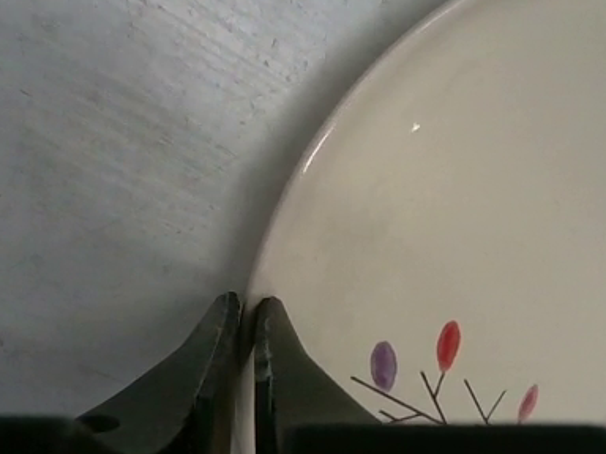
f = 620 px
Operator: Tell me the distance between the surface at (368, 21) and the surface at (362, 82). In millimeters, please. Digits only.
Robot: 15
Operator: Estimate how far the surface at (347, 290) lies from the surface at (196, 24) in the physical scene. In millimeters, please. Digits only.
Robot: 77
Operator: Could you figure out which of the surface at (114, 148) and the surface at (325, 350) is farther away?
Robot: surface at (325, 350)
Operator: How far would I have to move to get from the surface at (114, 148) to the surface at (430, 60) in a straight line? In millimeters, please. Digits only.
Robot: 80
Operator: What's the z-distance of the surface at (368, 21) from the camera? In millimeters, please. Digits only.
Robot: 151
